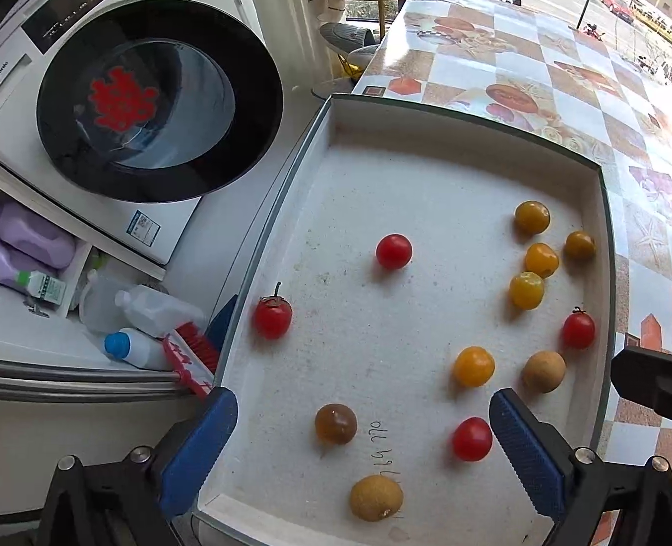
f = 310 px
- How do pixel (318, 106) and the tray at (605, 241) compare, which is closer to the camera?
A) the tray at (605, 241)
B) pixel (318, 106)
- A
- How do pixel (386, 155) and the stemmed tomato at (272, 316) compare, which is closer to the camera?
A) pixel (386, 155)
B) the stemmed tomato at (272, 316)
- B
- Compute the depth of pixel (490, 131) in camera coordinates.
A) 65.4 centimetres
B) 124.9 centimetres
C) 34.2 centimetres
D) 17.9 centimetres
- D
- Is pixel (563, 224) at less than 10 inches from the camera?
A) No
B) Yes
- B
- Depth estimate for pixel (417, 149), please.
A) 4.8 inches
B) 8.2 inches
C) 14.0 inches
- B
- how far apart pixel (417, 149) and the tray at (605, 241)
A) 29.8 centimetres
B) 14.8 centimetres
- B
